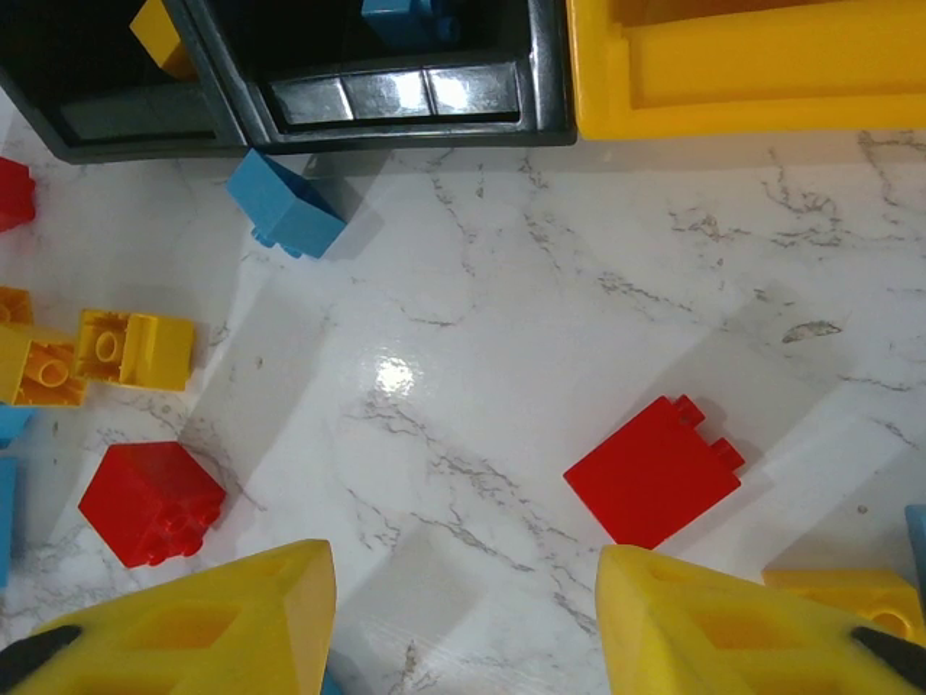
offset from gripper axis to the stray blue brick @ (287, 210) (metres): left 0.065 / up 0.033
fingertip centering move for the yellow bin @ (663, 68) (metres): right 0.050 / up 0.077
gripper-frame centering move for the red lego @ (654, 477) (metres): right 0.053 / down 0.027
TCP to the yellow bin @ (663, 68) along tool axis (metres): 0.092
